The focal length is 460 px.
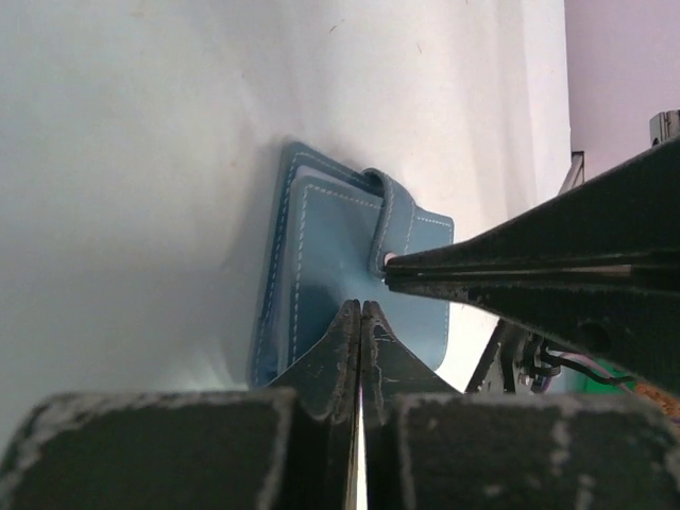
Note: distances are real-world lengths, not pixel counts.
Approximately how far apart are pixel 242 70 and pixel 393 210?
73 millimetres

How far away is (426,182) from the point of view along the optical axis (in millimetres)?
236

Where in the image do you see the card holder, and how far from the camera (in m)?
(322,250), 0.148 m

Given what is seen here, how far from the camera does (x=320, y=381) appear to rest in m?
0.083

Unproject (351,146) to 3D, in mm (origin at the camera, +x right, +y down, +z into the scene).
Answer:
(5, -43, 180)

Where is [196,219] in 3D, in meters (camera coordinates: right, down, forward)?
(-0.038, -0.009, 0.124)

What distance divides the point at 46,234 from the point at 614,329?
0.380 feet

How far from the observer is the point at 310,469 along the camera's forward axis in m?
0.048

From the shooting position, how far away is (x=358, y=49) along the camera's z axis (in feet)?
0.592

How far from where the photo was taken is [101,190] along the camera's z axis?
10.4cm

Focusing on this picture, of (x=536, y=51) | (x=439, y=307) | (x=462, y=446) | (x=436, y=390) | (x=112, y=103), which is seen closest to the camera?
(x=462, y=446)

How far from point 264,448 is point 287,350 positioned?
0.353ft

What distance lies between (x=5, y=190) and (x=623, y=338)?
0.122m

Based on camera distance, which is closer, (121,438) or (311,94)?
(121,438)

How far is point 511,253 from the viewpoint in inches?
4.37

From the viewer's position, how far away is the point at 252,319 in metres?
0.143

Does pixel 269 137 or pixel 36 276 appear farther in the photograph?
pixel 269 137

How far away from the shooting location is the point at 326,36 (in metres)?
0.164
